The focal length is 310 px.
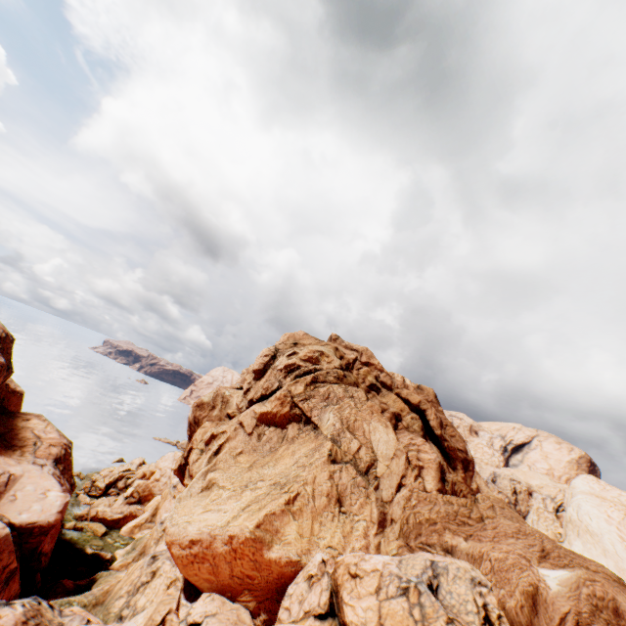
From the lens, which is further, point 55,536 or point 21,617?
point 55,536

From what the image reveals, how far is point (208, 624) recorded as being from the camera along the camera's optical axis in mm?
20125

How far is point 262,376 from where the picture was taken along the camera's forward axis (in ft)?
122

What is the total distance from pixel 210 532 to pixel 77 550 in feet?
94.9

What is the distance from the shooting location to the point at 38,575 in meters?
29.9

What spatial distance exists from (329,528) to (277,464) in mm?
6832

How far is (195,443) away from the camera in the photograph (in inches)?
1389

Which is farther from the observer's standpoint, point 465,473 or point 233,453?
point 465,473

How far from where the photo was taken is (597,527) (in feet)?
86.0

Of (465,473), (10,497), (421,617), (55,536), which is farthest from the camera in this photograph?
(465,473)

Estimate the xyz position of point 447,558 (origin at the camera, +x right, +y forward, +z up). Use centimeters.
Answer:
(908, 2114, -1662)

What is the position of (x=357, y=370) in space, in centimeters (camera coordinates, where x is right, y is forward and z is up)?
(577, 4059, -742)

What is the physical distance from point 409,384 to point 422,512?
76.9 ft

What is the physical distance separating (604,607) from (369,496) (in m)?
15.2

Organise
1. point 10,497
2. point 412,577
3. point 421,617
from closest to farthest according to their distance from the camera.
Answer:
point 421,617 < point 412,577 < point 10,497

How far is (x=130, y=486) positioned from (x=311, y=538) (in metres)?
49.2

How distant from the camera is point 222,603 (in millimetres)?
22156

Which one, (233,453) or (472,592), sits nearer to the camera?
(472,592)

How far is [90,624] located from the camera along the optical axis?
14.9 metres

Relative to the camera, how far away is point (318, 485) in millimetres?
26641

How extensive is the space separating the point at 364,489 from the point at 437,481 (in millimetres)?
9713

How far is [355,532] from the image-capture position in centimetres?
2528

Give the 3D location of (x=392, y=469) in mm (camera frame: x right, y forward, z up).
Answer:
(7784, 30562, -15329)
